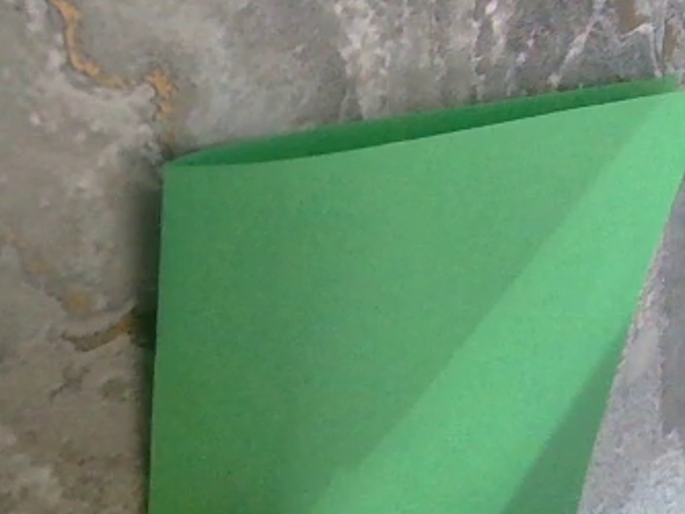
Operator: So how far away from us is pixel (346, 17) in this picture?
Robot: 7.7 cm
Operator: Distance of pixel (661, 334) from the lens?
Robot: 16.3 cm
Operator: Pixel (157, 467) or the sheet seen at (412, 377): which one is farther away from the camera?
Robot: the sheet seen at (412, 377)
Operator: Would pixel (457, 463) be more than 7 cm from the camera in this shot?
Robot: yes
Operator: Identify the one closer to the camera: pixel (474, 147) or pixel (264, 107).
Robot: pixel (264, 107)
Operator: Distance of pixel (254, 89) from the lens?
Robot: 7.1 cm
